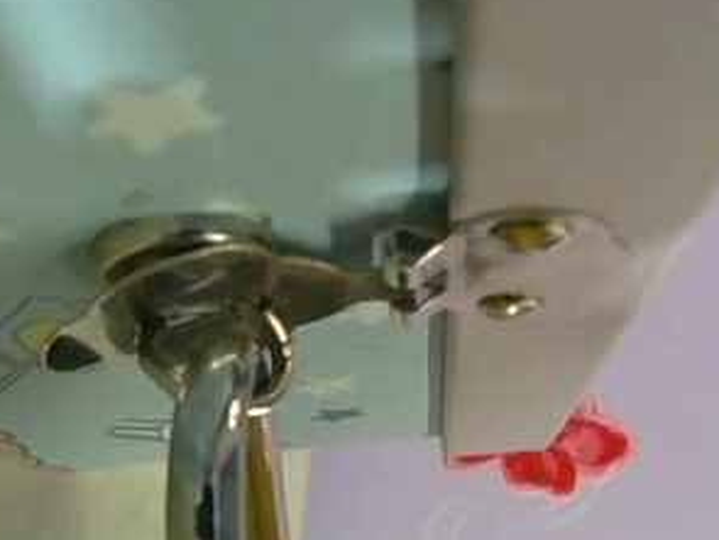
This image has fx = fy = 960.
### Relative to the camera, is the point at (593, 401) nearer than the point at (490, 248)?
No

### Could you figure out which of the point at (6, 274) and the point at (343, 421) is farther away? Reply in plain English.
the point at (343, 421)

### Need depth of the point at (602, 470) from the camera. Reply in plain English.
Its depth is about 0.617 m.

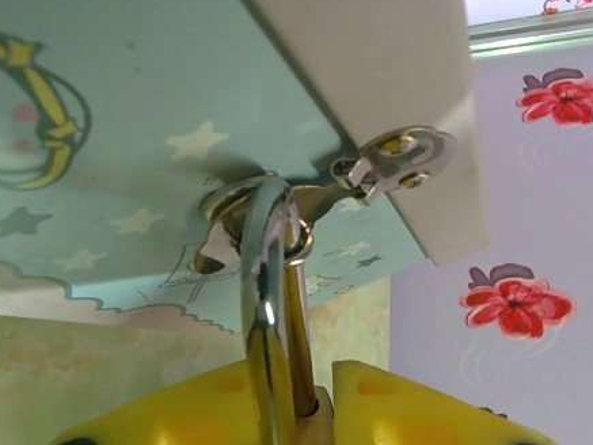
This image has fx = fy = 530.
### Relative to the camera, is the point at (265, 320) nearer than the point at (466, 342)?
Yes

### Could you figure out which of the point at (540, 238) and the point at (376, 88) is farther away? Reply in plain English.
the point at (540, 238)

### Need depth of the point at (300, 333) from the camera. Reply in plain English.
Its depth is about 0.079 m.

